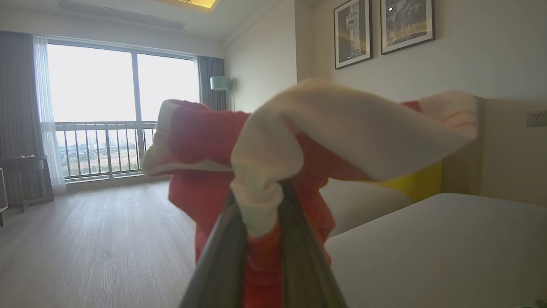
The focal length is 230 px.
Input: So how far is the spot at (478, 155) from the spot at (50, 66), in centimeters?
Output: 442.6 cm
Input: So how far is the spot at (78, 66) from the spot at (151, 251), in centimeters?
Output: 295.7 cm
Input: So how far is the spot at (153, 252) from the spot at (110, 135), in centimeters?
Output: 251.1 cm
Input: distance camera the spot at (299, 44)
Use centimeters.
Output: 239.1 cm
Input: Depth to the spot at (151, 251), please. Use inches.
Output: 54.2 in
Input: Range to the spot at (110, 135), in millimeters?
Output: 3114 mm
